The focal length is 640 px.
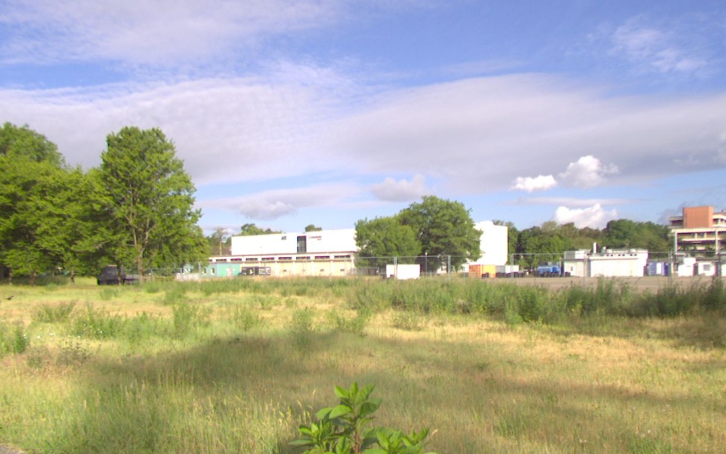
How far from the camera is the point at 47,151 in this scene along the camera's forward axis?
234 ft

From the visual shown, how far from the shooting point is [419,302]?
59.3 ft

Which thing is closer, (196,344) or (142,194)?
(196,344)

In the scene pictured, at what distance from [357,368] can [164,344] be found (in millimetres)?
4507

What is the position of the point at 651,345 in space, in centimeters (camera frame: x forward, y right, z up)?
(1114, 502, -202)

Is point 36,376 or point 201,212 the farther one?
point 201,212

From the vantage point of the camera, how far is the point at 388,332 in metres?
14.5

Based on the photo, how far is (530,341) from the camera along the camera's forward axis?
462 inches

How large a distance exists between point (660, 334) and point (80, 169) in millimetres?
50986

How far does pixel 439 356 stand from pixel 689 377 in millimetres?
3407

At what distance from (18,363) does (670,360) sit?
9461 mm

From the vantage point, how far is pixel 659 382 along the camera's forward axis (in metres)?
8.07

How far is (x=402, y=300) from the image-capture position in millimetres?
19292

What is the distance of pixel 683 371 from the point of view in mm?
8793

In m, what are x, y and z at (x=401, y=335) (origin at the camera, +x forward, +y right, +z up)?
(14.00, 0.85, -2.35)

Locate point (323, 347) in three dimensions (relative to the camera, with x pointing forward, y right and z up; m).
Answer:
(11.38, -0.73, -2.12)

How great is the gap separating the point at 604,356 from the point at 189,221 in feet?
133

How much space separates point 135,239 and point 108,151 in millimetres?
6294

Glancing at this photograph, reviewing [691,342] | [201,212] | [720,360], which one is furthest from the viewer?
[201,212]

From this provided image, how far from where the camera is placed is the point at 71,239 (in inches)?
1961

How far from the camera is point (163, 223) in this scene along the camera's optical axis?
142 ft

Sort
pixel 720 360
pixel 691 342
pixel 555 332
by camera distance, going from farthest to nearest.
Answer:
1. pixel 555 332
2. pixel 691 342
3. pixel 720 360

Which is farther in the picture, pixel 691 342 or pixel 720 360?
pixel 691 342
